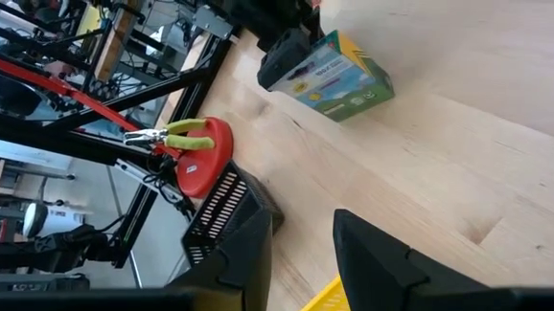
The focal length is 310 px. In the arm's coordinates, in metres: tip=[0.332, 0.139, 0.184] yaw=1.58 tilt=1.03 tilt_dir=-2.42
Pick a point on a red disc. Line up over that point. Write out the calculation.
Red disc: at (200, 164)
Going straight down, the gripper lands at: (483, 254)
Offset right in the picture ≈ -0.381 m
Offset up in the picture ≈ 0.171 m
Picture right, in the arm's axes = (cos(yaw), sin(yaw)) = (cos(1.58), sin(1.58)) = (-0.009, 1.000)
Picture up, in the arm's axes = (-sin(yaw), cos(yaw)) = (-1.000, -0.009)
Move = offset right × picture right + offset up × picture up = -0.381 × (-0.009, 1.000) + 0.171 × (-1.000, -0.009) = (-0.168, -0.383) m
New position = tip + move = (0.332, 0.139) + (-0.168, -0.383) = (0.164, -0.244) m
Distance to move = √((-0.168)² + (-0.383)²) = 0.418 m
Lined up already (within 0.02 m)? 0.418 ≥ 0.02, so no
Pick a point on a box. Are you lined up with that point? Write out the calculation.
Box: at (337, 81)
Going straight down, the gripper lands at: (483, 254)
Offset right in the picture ≈ -0.076 m
Offset up in the picture ≈ 0.164 m
Picture right, in the arm's axes = (cos(yaw), sin(yaw)) = (cos(1.58), sin(1.58)) = (-0.009, 1.000)
Picture up, in the arm's axes = (-sin(yaw), cos(yaw)) = (-1.000, -0.009)
Move = offset right × picture right + offset up × picture up = -0.076 × (-0.009, 1.000) + 0.164 × (-1.000, -0.009) = (-0.163, -0.077) m
New position = tip + move = (0.332, 0.139) + (-0.163, -0.077) = (0.169, 0.062) m
Distance to move = √((-0.163)² + (-0.077)²) = 0.180 m
Lined up (within 0.02 m)? 0.180 ≥ 0.02, so no
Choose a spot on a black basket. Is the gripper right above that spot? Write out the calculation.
Black basket: at (239, 196)
Going straight down, the gripper lands at: (483, 254)
Offset right in the picture ≈ -0.286 m
Offset up in the picture ≈ 0.098 m
Picture right, in the arm's axes = (cos(yaw), sin(yaw)) = (cos(1.58), sin(1.58)) = (-0.009, 1.000)
Picture up, in the arm's axes = (-sin(yaw), cos(yaw)) = (-1.000, -0.009)
Move = offset right × picture right + offset up × picture up = -0.286 × (-0.009, 1.000) + 0.098 × (-1.000, -0.009) = (-0.095, -0.287) m
New position = tip + move = (0.332, 0.139) + (-0.095, -0.287) = (0.237, -0.148) m
Distance to move = √((-0.095)² + (-0.287)²) = 0.302 m
Lined up (within 0.02 m)? 0.302 ≥ 0.02, so no
